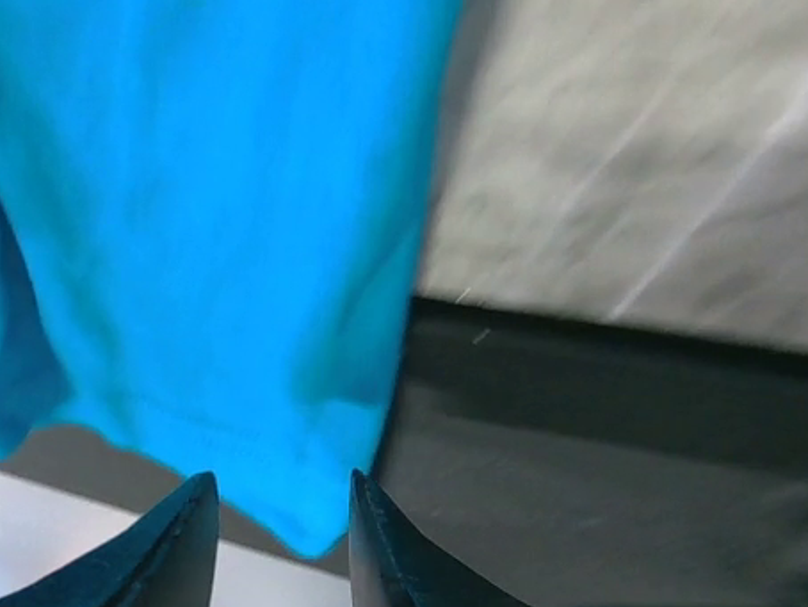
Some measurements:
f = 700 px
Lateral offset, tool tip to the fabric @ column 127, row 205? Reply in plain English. Lining my fingers up with the fabric @ column 127, row 205 takes a sideways move of 3.4 cm left.
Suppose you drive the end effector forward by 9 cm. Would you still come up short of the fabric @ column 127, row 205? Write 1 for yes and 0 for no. 0
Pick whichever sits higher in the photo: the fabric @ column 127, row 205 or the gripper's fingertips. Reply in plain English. The fabric @ column 127, row 205 is higher in the photo.
